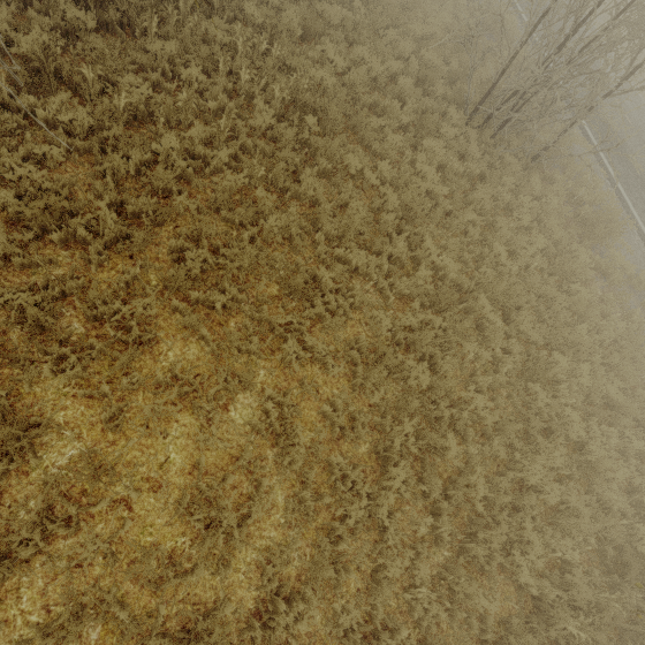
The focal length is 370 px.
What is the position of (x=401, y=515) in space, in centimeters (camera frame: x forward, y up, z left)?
(582, -297, -121)

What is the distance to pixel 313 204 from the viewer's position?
7339 millimetres

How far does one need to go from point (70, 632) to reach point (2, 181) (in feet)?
18.5

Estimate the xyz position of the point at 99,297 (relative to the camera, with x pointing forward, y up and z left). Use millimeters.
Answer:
(4924, 340, 3025)

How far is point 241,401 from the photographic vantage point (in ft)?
17.8

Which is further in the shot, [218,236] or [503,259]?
[503,259]

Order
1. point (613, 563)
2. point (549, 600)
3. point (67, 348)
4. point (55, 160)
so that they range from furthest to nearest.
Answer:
point (613, 563) > point (549, 600) > point (55, 160) > point (67, 348)

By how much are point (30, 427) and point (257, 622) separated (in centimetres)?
348

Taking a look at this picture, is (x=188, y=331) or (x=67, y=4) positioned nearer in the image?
(x=188, y=331)

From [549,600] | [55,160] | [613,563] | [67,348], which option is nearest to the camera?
[67,348]

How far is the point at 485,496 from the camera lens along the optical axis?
6411 mm

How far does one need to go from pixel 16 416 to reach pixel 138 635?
8.95 feet

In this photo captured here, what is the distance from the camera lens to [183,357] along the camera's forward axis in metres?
5.30

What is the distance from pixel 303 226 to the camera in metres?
6.85

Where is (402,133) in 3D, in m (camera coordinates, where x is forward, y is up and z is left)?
(8.87, 4.63, -1.94)

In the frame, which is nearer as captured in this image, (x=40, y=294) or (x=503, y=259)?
(x=40, y=294)

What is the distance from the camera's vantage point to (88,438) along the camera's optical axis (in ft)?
14.8

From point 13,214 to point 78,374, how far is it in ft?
8.00

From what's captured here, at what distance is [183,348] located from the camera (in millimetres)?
5348

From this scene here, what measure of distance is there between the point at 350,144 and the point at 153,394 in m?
6.90

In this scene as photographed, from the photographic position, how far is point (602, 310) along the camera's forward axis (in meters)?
9.82

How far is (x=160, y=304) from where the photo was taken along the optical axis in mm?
5427

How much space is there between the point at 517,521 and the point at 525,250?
20.1ft
